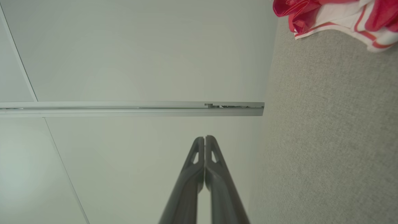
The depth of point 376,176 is 120 millimeters.
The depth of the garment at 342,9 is 158 millimeters.
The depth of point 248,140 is 805 millimeters.
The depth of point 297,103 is 239 millimeters.
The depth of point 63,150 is 837 millimeters.
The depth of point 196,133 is 794 millimeters.
